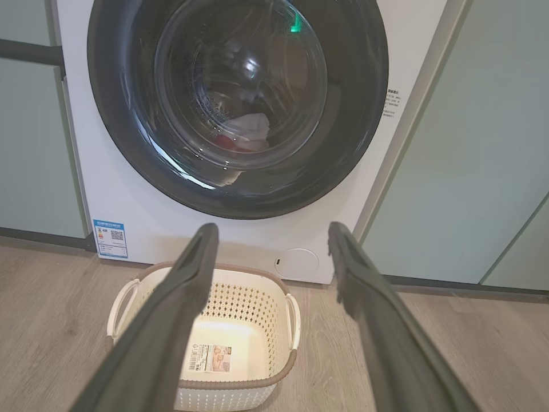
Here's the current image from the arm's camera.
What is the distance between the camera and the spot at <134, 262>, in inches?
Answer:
29.6 in.
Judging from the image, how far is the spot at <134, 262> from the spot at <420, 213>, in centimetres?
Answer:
73.2 cm.
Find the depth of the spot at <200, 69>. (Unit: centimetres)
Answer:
48.4 cm.
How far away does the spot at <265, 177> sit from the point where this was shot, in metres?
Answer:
0.548 m.
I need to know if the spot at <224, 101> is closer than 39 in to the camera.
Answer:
Yes.
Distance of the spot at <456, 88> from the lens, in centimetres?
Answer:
49.5 cm.
